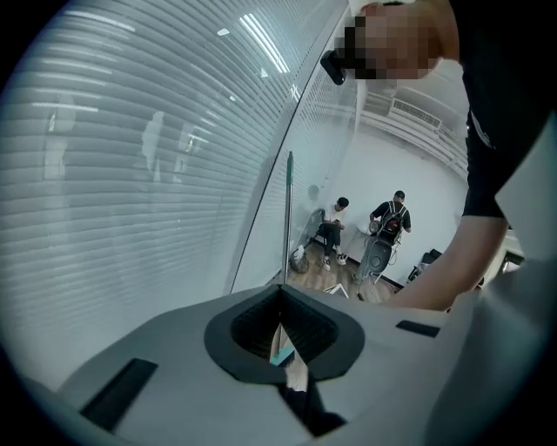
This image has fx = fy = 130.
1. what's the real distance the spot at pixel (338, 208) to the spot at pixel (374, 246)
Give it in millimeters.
730 millimeters.
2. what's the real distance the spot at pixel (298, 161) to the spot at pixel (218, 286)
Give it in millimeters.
724 millimeters.
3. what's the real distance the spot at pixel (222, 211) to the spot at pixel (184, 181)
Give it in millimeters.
155 millimeters.
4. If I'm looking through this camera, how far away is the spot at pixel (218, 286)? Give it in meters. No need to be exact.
0.55 meters.
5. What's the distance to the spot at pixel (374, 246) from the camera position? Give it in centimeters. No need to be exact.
133 centimeters.
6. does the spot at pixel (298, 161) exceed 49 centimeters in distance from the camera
Yes.
